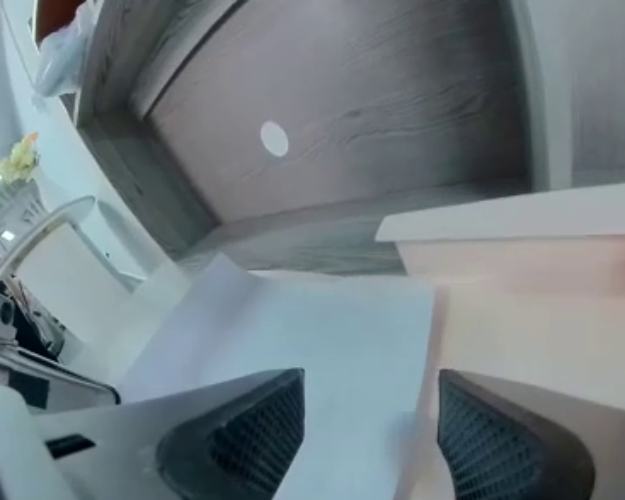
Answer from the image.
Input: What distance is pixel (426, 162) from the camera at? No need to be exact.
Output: Depth: 25 cm.
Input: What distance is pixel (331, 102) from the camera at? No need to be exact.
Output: Depth: 27 cm.
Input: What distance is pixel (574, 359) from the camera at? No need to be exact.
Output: Depth: 8 cm.
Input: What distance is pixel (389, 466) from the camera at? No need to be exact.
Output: Depth: 10 cm.
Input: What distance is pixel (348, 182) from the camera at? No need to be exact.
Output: Depth: 33 cm.
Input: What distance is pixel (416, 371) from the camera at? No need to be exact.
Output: Depth: 13 cm.
